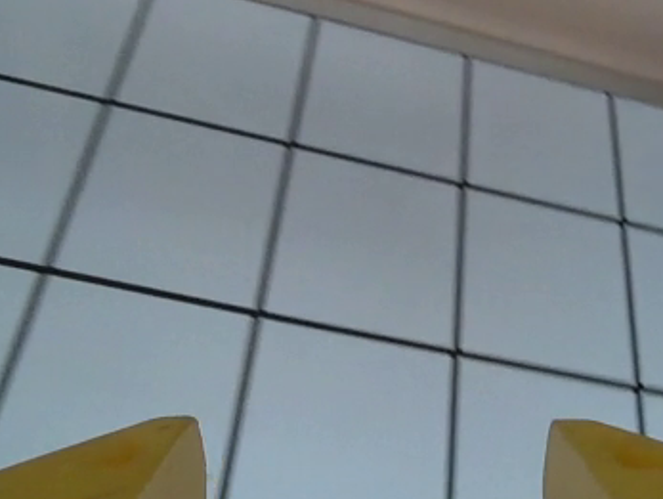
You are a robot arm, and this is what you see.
i need the depth for the tiled table near (367, 253) Answer: 394 millimetres
how far between the tiled table near (367, 253) and pixel (642, 270) Answer: 162 millimetres
From the camera, how far is pixel (522, 299)? Answer: 400 millimetres
Taking 160 millimetres as the threshold, is pixel (128, 364) beyond it from the camera? Answer: yes
Depth to pixel (642, 270), please. Answer: 426 millimetres
